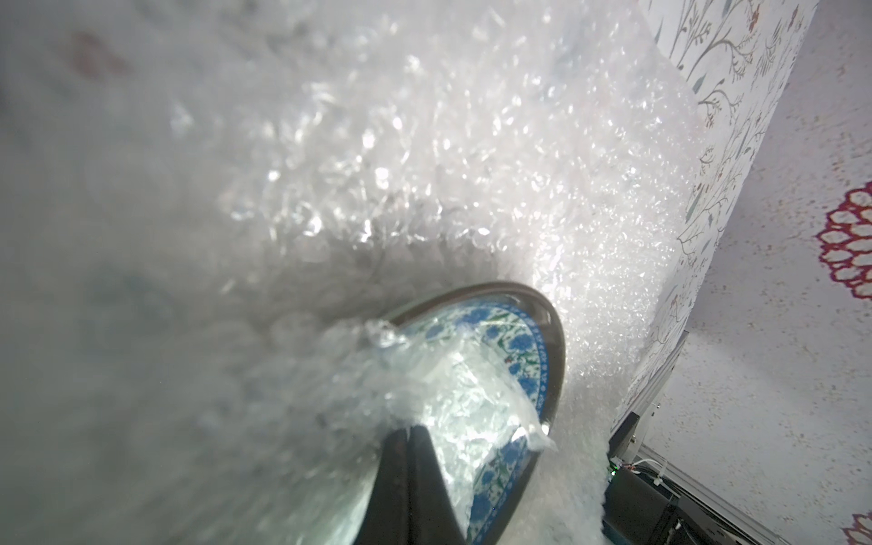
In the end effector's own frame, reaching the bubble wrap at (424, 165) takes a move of 0 inches right, 3 inches up and 0 inches forward.
